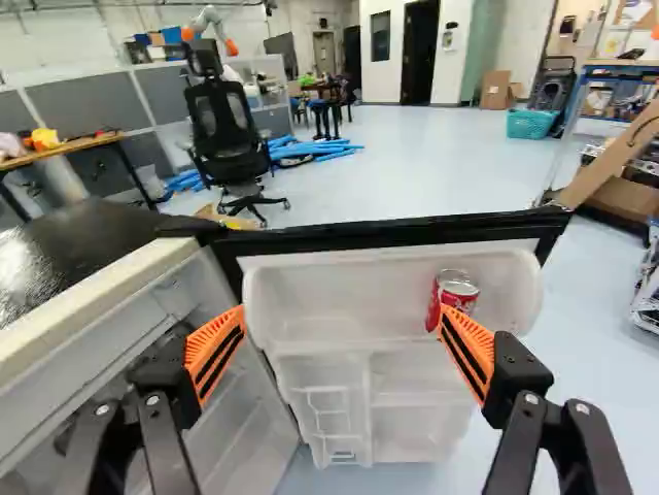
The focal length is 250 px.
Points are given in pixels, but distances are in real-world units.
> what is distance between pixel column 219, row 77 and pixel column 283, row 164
1.64 m
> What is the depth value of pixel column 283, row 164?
3.07 m
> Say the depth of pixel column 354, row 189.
2.41 m
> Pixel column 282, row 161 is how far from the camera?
3.09 m
